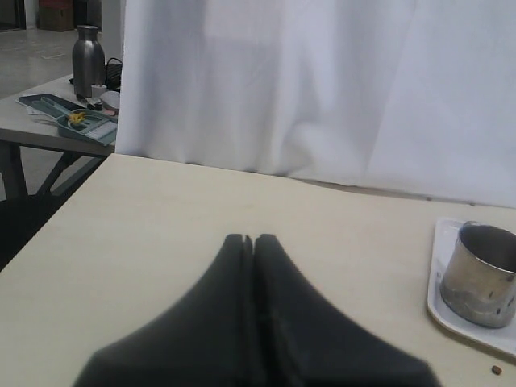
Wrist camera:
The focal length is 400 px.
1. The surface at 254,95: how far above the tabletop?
It's 14.1 cm up.
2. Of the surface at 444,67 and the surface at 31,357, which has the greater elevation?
The surface at 444,67 is higher.
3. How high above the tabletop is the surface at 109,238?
Its height is 0.0 cm.
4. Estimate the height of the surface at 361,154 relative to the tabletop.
It's 6.9 cm up.
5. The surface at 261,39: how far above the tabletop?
It's 22.8 cm up.
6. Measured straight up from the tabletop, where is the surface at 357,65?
It's 20.9 cm up.
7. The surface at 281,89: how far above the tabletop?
It's 15.8 cm up.
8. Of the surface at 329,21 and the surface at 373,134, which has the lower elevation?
It's the surface at 373,134.
